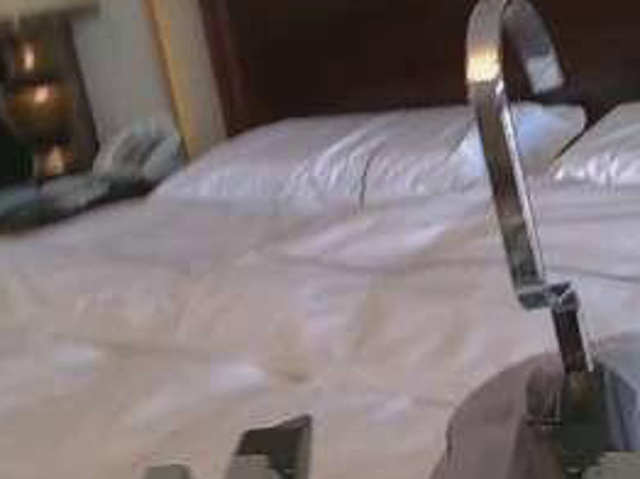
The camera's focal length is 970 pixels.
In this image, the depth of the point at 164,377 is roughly 3 ft.
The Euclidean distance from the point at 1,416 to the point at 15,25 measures 6 ft.
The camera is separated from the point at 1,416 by 4 ft.
